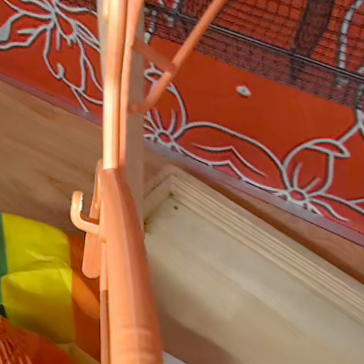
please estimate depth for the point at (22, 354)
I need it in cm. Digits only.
31.2
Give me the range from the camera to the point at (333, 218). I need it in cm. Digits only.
78.3
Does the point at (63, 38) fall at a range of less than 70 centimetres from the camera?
nope
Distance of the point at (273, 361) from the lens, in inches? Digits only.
23.3
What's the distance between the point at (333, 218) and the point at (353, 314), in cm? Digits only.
17.8
